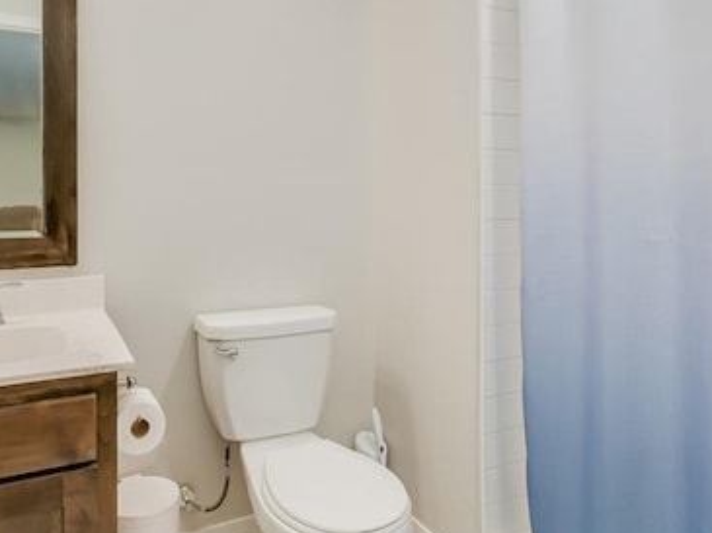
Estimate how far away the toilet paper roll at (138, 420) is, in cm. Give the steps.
Opposite edges: (140, 385), (140, 456)
True span ≈ 16.7 cm
Span in the image = 456 − 385 = 71 px
Focal length ≈ 600 px
Depth = focal length × true span / span in the image = 600 × 16.7 / 71 = 141.1 cm
